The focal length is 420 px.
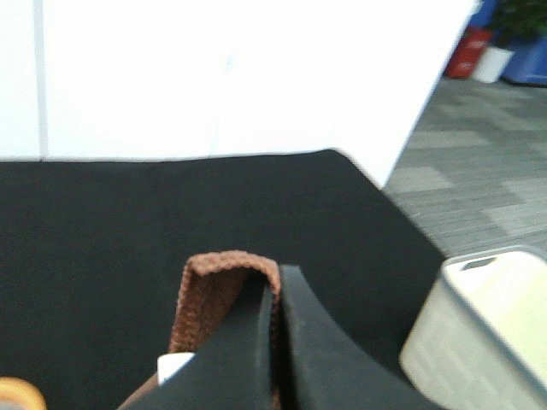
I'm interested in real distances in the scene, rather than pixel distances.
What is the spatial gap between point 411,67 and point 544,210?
2.216 m

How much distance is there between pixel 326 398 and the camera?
0.061 m

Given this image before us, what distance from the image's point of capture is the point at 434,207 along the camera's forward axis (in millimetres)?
2651

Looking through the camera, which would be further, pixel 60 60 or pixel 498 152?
pixel 498 152

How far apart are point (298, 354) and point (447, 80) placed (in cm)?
552.5

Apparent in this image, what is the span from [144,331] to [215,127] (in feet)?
1.932

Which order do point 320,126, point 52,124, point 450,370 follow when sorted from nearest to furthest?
point 450,370
point 52,124
point 320,126

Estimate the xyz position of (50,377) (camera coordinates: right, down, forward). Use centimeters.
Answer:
(-30.4, 26.4, 58.5)

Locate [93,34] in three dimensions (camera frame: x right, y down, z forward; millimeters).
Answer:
(-358, -305, 855)

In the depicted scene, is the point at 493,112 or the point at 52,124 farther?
the point at 493,112

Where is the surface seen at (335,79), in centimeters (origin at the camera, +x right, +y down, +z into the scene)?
(18.1, -30.6, 120.6)

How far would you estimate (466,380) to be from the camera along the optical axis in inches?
24.14

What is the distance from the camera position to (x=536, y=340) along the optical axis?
0.753 metres

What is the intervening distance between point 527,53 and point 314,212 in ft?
18.001

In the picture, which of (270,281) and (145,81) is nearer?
(270,281)

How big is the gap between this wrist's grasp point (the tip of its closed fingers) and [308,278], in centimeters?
75.4

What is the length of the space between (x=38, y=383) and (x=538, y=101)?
5960 millimetres

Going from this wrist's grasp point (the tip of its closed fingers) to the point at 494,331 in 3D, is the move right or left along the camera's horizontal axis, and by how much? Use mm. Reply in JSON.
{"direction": "right", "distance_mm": 296}

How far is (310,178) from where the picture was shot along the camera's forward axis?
117.0 cm

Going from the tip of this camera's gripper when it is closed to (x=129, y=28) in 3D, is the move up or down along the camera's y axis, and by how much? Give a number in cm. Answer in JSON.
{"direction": "up", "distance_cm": 35.6}

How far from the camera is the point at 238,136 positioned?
116.4 cm

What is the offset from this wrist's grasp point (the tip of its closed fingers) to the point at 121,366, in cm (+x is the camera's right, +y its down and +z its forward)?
(-21.9, 23.1, 50.0)

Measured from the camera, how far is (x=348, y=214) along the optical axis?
3.500 ft

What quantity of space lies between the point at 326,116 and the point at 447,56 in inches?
18.54

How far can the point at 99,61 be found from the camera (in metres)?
0.892

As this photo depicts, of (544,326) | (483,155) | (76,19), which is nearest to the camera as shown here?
(544,326)

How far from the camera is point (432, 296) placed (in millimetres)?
666
